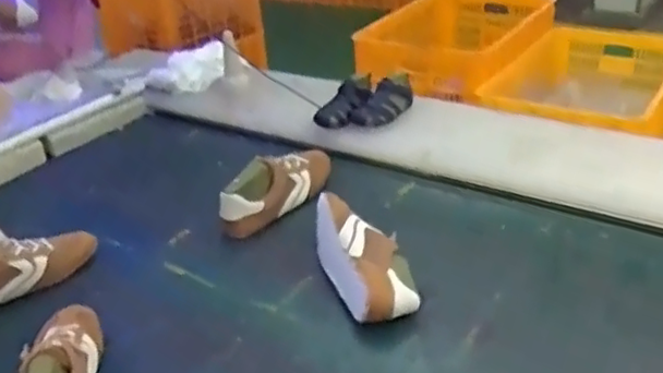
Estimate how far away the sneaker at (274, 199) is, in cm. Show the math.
Edge pixels: (220, 217), (326, 153)
Real span across the line of sight ≈ 21.2 cm
Span in pixels = √((326 − 220)² + (217 − 153)²) = 124 px
Focal length ≈ 700 px
Depth = focal length × real span ÷ span in pixels = 700 × 21.2 ÷ 124 = 119.7 cm
